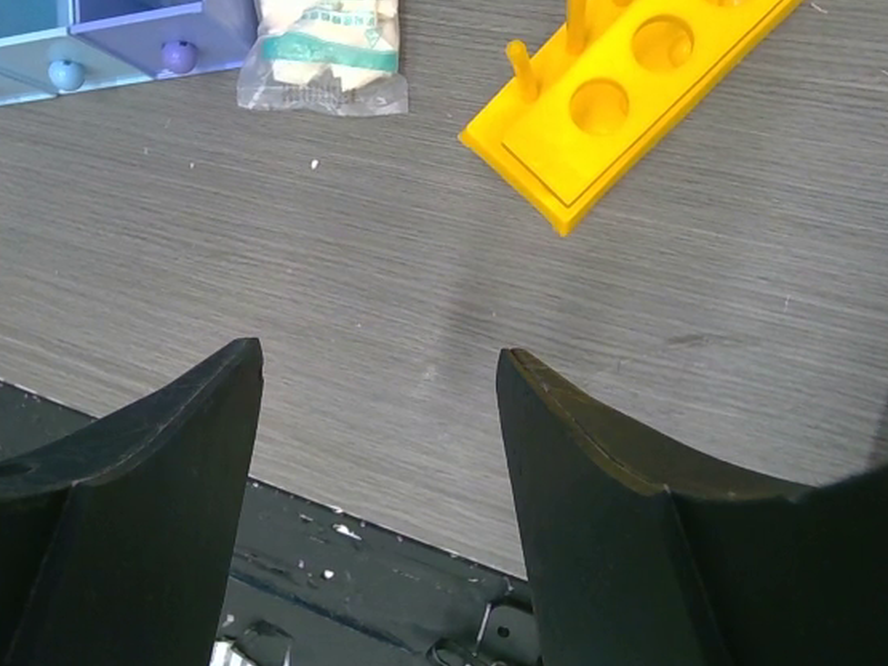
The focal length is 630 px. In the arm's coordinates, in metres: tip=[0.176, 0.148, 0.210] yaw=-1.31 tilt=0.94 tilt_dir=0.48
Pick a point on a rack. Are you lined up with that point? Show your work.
Rack: pixel (674, 56)
Going straight down, the gripper lands at: (484, 332)
Gap right in the image ≈ 0.083 m
Gap up in the image ≈ 0.108 m
Image right, in the arm's axes = (cos(yaw), sin(yaw)) = (cos(-1.31), sin(-1.31)) = (0.258, -0.966)
Image up, in the arm's axes = (-sin(yaw), cos(yaw)) = (0.966, 0.258)
Move = gap right × image right + gap up × image up = 0.083 × (0.258, -0.966) + 0.108 × (0.966, 0.258) = (0.126, -0.052) m
Goal = tip + move = (0.176, 0.148) + (0.126, -0.052) = (0.302, 0.096) m
Distance to move = √(0.126² + (-0.052)²) = 0.136 m
Lined up (within 0.02 m)? 0.136 ≥ 0.02, so no
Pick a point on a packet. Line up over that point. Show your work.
Packet: pixel (328, 8)
Going straight down, the gripper lands at: (484, 332)
Gap right in the image ≈ -0.081 m
Gap up in the image ≈ 0.173 m
Image right, in the arm's axes = (cos(yaw), sin(yaw)) = (cos(-1.31), sin(-1.31)) = (0.258, -0.966)
Image up, in the arm's axes = (-sin(yaw), cos(yaw)) = (0.966, 0.258)
Move = gap right × image right + gap up × image up = -0.081 × (0.258, -0.966) + 0.173 × (0.966, 0.258) = (0.146, 0.123) m
Goal = tip + move = (0.176, 0.148) + (0.146, 0.123) = (0.322, 0.271) m
Distance to move = √(0.146² + 0.123²) = 0.191 m
Lined up already (within 0.02 m)? 0.191 ≥ 0.02, so no
